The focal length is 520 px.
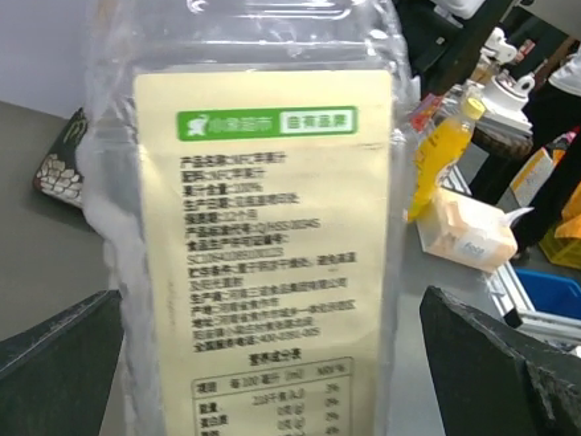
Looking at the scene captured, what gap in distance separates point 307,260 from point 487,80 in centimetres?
141.7

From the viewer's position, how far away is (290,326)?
0.325 feet

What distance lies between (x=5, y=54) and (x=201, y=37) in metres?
0.706

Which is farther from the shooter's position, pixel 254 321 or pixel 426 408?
pixel 426 408

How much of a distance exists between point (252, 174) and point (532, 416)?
0.062 metres

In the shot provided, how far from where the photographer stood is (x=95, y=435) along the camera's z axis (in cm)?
12.5

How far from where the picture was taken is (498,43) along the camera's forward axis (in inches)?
49.06

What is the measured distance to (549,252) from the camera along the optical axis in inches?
109.34

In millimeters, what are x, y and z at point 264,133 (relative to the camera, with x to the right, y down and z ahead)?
(-5, -15, 92)

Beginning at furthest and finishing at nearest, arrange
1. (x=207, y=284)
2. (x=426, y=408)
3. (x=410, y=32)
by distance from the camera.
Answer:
(x=426, y=408)
(x=410, y=32)
(x=207, y=284)

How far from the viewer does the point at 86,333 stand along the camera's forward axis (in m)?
0.120

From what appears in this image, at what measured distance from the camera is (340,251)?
0.326ft

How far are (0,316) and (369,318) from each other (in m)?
0.474

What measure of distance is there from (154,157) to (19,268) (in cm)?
50.3

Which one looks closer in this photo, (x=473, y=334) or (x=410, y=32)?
(x=473, y=334)

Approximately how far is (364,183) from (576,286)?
1.892 m

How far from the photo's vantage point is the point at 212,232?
0.303 feet

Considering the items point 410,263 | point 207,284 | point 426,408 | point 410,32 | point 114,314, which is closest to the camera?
point 207,284

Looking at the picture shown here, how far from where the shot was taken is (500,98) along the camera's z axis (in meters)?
1.362

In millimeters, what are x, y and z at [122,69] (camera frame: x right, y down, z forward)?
(-29, -25, 87)

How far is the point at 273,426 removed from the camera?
0.103m

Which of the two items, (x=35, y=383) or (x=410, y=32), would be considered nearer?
(x=35, y=383)

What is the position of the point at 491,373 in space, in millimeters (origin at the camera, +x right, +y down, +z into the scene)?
(39, 30, 101)
